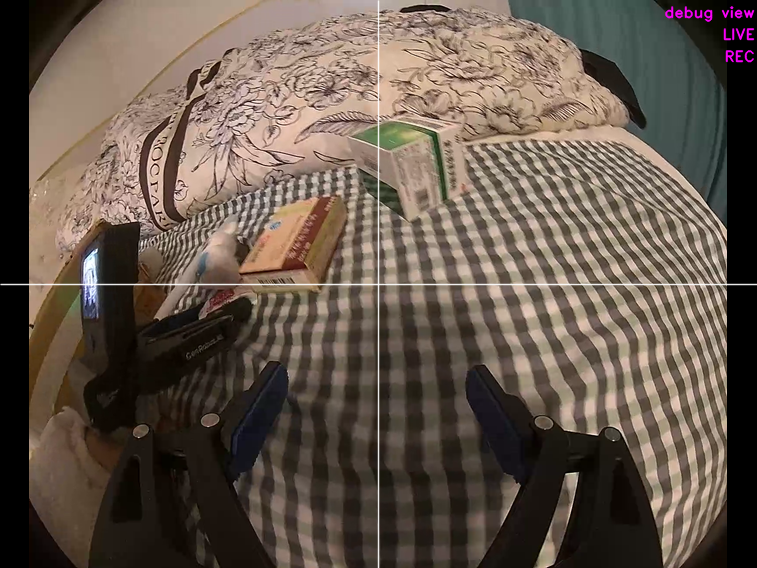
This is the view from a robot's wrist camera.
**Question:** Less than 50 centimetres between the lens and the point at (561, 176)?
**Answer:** Yes.

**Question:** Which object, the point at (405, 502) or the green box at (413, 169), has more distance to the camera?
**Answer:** green box at (413, 169)

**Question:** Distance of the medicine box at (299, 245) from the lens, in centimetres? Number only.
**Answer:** 21.0

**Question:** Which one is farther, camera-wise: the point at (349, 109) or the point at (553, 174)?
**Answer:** point at (349, 109)

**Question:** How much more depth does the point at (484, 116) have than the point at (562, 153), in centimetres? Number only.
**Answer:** 5.5

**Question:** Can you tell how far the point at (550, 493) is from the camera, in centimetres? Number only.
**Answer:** 4.2

